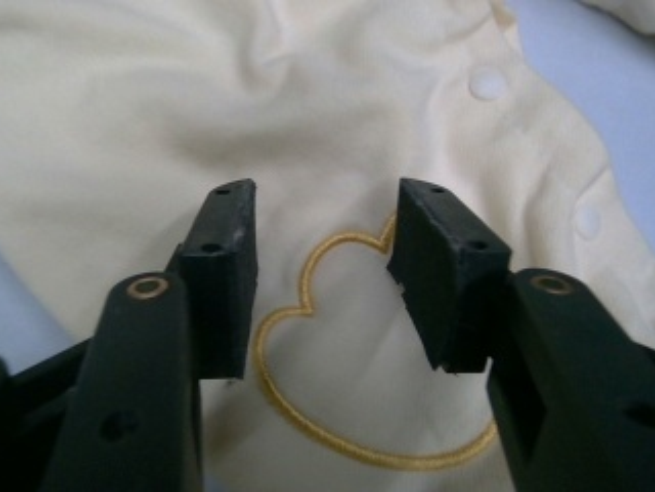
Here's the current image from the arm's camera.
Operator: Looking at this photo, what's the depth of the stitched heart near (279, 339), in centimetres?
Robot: Roughly 10.9 centimetres.
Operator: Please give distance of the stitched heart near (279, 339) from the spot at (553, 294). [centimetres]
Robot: About 6.2 centimetres.
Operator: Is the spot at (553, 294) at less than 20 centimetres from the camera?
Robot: Yes.
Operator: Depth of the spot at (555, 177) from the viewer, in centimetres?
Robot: That's 13.4 centimetres.
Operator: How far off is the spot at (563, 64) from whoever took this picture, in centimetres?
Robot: Depth: 14.5 centimetres.
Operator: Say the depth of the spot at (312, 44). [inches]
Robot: The spot at (312, 44) sits about 5.1 inches away.
